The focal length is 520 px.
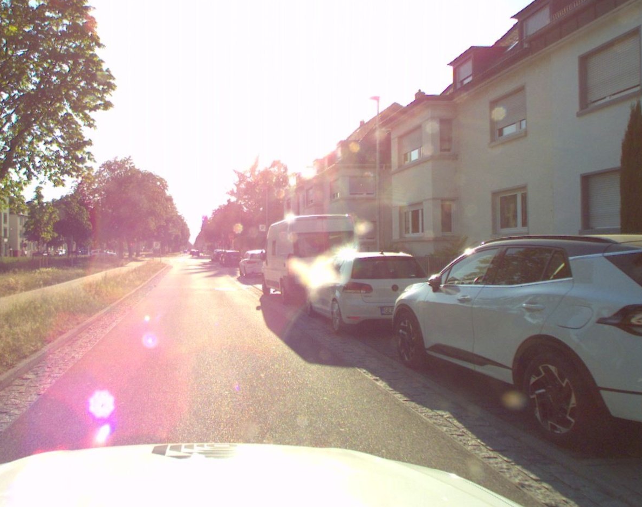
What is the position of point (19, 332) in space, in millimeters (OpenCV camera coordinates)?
(-4961, 1309, 7735)

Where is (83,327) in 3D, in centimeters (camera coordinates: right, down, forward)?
(-465, 146, 950)

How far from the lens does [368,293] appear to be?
9.46m

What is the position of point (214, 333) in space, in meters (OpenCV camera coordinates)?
(-1.89, 1.38, 8.96)

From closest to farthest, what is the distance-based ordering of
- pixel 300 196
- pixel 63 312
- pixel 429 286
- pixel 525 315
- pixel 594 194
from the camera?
pixel 525 315 → pixel 429 286 → pixel 63 312 → pixel 594 194 → pixel 300 196

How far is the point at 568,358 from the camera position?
183 inches

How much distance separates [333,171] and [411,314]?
1250 inches

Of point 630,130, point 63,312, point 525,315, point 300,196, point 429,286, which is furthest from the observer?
point 300,196

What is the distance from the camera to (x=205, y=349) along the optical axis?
24.5ft

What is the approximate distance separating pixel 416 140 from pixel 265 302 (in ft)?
37.2

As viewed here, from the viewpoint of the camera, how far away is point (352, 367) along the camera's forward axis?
273 inches

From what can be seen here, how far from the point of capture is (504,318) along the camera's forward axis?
5.30 metres

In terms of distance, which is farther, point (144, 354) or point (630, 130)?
point (630, 130)

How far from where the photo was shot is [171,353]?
23.3 ft

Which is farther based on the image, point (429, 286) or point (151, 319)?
point (151, 319)

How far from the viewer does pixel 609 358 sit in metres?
4.24

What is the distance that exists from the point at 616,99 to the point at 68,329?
1355 cm

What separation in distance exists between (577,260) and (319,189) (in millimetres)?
37267

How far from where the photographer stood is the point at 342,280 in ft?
32.0

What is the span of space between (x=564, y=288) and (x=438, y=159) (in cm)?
1746

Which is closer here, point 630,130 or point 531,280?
point 531,280

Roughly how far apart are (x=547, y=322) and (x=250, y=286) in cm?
1847

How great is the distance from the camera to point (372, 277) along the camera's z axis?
951 centimetres
